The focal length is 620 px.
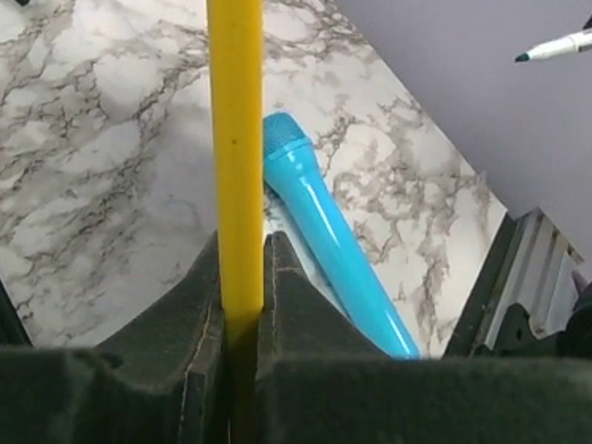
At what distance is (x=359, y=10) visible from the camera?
0.802 m

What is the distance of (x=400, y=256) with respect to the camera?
0.578 metres

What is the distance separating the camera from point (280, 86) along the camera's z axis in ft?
1.914

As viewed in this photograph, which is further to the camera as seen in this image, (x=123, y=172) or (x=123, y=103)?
(x=123, y=103)

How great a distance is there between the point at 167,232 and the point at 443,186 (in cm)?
38.5

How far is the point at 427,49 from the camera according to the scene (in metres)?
0.785

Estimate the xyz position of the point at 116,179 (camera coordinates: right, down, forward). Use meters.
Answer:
(-0.118, -0.028, 0.404)

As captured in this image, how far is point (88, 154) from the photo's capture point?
1.307ft

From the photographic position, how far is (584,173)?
2.523ft

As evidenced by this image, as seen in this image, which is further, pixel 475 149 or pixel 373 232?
pixel 475 149

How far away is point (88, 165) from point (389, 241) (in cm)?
29.0

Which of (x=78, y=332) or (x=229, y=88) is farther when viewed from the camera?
(x=78, y=332)

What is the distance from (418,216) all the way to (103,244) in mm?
351

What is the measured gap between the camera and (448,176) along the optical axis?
720mm

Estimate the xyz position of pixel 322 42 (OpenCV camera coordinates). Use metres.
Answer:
(0.030, -0.204, 0.689)

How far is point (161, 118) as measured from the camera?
0.458 m

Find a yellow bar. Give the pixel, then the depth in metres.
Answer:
(232, 18), 0.071 metres

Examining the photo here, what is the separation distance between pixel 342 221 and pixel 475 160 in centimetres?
40.3
